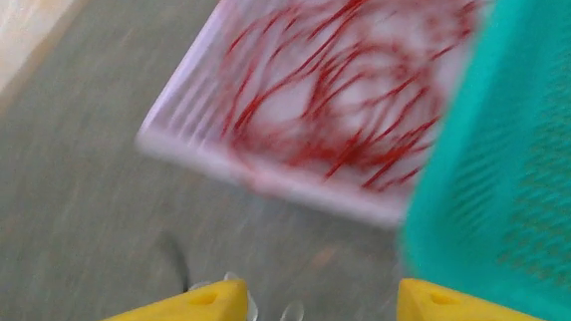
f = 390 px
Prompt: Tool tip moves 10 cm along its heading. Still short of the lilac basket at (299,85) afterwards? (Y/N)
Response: Y

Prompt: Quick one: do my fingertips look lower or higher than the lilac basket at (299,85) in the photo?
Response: lower

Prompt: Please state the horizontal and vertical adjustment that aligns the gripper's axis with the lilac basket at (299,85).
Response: 2.4 cm left, then 4.0 cm down

